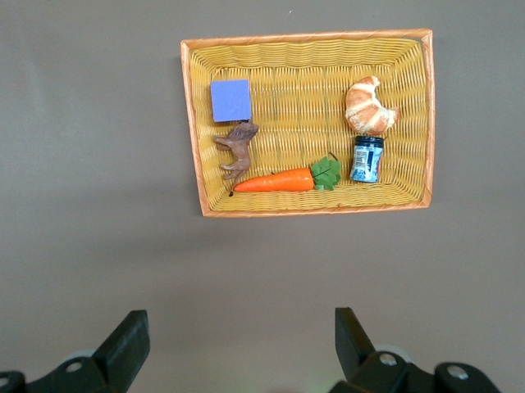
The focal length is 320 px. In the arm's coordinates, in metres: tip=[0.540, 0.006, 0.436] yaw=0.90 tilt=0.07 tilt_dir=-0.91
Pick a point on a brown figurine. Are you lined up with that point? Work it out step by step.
Brown figurine: at (239, 137)
Spot straight below the gripper: (259, 188)
Gap right in the picture: about -0.033 m
Gap up in the picture: about 0.091 m
Picture right, in the arm's axes = (cos(yaw), sin(yaw)) = (cos(0.90), sin(0.90)) = (0.622, 0.783)
Picture up, in the arm's axes = (-sin(yaw), cos(yaw)) = (-0.783, 0.622)
Move = gap right * picture right + gap up * picture up = -0.033 * (0.622, 0.783) + 0.091 * (-0.783, 0.622) = (-0.092, 0.031) m
Goal = tip + move = (0.540, 0.006) + (-0.092, 0.031) = (0.448, 0.037) m
Length of the move = sqrt((-0.092)^2 + 0.031^2) = 0.097 m
Lined up (within 0.02 m)? 0.097 >= 0.02, so no
